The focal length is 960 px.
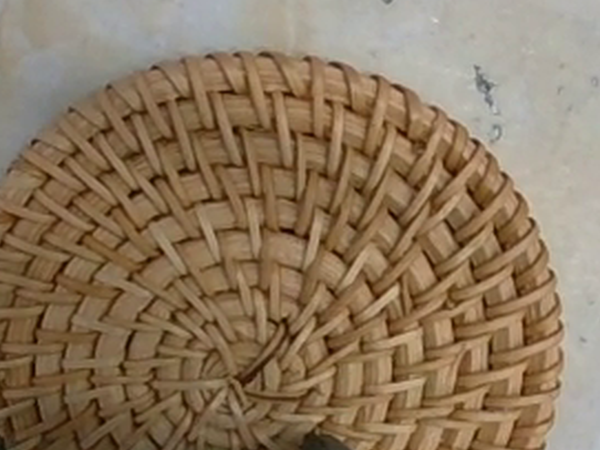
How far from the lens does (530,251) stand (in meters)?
0.150

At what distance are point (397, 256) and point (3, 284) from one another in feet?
0.196

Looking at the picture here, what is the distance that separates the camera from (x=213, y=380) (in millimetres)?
146

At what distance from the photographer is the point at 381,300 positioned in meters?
0.147

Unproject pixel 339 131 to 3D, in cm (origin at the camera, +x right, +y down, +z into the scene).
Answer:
(0.5, -1.3, 14.4)

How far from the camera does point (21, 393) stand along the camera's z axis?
0.144 metres

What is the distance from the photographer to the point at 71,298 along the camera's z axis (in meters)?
0.144

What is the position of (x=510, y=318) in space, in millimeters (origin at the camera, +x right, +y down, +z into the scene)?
(31, 14, 149)

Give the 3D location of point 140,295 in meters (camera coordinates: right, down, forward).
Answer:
(-0.024, 0.011, 0.144)

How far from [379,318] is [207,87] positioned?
0.141ft

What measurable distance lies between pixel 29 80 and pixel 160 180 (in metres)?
0.025

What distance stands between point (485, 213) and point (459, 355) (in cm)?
2.2

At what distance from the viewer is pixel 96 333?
0.144 metres

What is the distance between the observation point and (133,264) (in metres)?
0.144

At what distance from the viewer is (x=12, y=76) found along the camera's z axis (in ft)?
0.472

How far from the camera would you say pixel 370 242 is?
14.6cm

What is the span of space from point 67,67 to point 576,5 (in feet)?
0.247

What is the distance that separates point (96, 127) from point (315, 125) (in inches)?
1.27
